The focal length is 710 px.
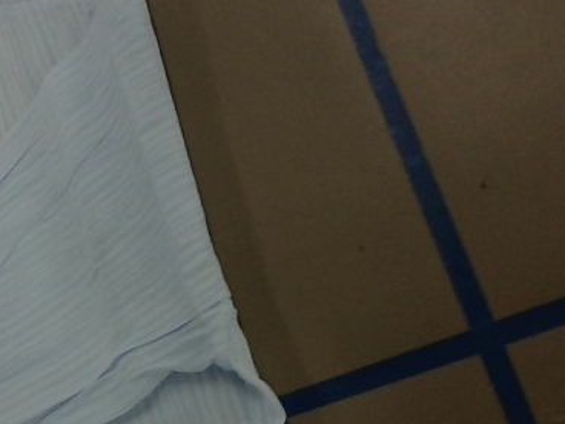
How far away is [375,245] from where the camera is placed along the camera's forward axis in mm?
309

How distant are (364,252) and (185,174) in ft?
0.290

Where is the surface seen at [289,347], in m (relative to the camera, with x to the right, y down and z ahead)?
(0.003, 0.060, 0.311)

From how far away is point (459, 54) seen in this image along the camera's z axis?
0.314 m

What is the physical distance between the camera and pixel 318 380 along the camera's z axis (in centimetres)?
30.6

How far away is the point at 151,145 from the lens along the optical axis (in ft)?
1.067

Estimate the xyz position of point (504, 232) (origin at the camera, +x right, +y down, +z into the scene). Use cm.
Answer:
(8.9, 0.8, 29.6)

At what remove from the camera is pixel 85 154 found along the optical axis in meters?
0.349

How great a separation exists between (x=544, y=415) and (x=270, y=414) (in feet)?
0.350

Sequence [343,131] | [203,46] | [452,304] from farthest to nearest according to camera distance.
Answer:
[203,46] > [343,131] > [452,304]

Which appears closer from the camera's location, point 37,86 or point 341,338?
point 341,338

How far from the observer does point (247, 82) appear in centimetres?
33.9

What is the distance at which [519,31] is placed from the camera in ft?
1.013

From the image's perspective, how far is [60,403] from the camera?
0.332 meters

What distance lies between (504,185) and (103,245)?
7.16 inches

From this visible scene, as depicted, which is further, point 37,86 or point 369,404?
point 37,86

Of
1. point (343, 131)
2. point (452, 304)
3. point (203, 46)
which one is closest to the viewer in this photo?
point (452, 304)

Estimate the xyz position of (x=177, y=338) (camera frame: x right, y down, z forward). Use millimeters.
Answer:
(-46, 56, 310)

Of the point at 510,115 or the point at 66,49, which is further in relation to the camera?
the point at 66,49

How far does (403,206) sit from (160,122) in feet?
0.382

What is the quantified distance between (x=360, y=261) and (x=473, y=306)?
1.92 inches

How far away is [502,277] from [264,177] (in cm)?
11.0

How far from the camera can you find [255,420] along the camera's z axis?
0.305 meters
